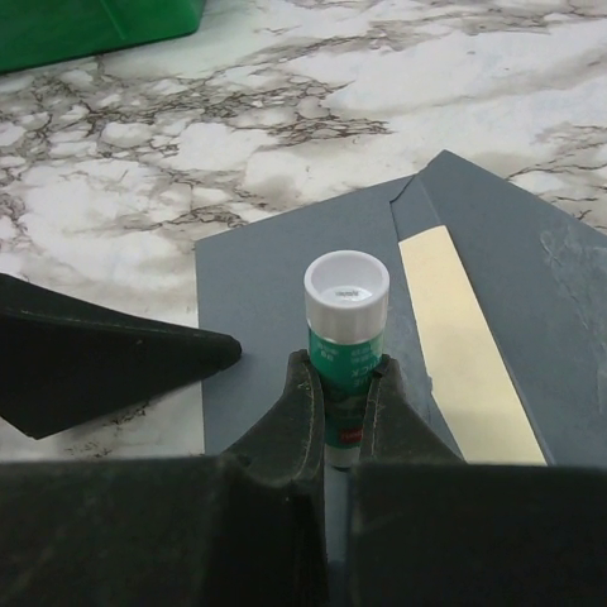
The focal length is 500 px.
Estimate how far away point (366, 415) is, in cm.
10.0
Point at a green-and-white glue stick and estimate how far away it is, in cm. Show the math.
Pixel: (344, 281)
Edge pixels: (311, 359), (380, 359)
Span in the image = 380 − 311 = 69 px
True span ≈ 1.7 cm
Depth = focal length × true span / span in the image = 500 × 1.7 / 69 = 12.3 cm
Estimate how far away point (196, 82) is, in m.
0.32
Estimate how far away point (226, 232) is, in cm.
23.5
